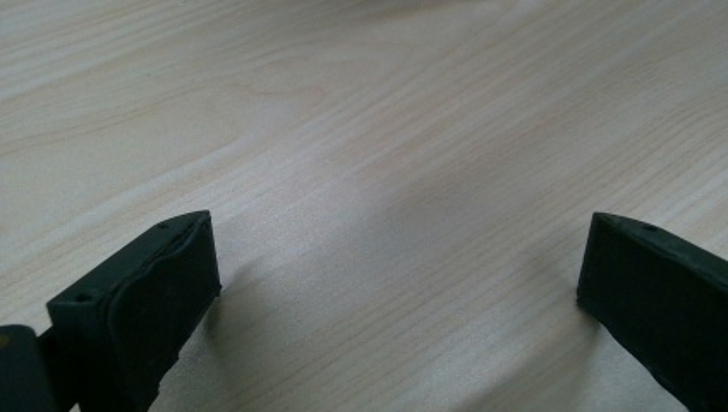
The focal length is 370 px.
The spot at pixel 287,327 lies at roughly 10 centimetres from the camera.
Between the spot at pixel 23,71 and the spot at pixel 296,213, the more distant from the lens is the spot at pixel 23,71.
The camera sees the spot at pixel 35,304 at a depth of 10 centimetres.
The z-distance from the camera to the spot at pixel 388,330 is 10 centimetres.
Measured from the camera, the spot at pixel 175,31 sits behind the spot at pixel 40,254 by 4 centimetres.
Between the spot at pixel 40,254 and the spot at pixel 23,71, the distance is 8 centimetres.
